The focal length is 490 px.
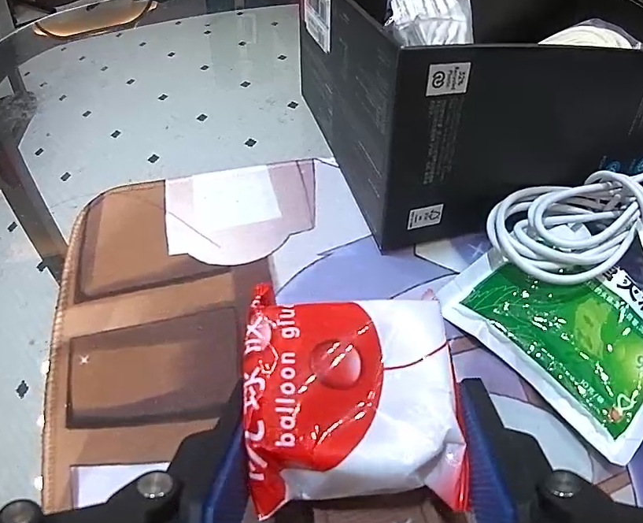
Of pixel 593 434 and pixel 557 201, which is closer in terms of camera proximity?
pixel 593 434

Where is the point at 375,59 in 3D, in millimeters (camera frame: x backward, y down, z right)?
(-129, -57, 15)

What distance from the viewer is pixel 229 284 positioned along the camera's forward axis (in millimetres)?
162

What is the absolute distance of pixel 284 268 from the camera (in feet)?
0.544

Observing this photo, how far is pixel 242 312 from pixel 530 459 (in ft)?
0.331

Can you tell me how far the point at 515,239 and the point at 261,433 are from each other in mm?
100

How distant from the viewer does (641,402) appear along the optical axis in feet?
0.390

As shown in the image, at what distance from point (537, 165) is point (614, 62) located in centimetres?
4.7

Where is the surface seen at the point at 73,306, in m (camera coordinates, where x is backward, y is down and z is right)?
(-0.156, 0.016, -0.089)

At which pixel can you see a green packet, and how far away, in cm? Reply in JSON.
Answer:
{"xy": [570, 342], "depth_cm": 13.3}

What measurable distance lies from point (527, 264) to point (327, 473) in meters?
0.087

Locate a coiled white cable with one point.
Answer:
(609,208)

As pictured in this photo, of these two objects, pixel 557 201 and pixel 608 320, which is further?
pixel 557 201

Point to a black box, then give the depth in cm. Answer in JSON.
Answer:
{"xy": [522, 113], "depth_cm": 13.7}

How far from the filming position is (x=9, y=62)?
0.345m

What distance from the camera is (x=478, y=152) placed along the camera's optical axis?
144 mm

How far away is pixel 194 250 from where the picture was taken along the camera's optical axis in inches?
6.77

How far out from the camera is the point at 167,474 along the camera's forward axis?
77 mm

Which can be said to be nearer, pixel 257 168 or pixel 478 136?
pixel 478 136

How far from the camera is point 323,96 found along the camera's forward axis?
19.9 centimetres
